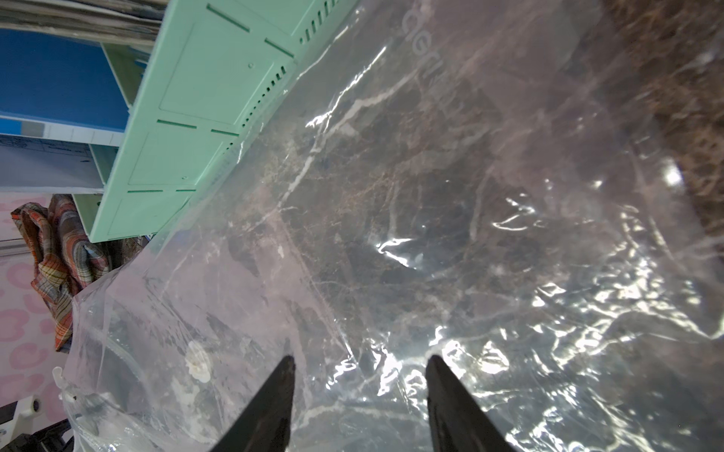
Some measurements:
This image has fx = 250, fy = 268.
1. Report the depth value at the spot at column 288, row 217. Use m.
0.227 m
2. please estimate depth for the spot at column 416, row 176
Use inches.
6.4 in
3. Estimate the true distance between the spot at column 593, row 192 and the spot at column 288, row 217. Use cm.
20.5 cm
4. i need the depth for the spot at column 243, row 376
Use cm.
29.8 cm
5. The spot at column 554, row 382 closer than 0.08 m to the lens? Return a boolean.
false
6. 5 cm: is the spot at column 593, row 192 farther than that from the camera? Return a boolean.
true
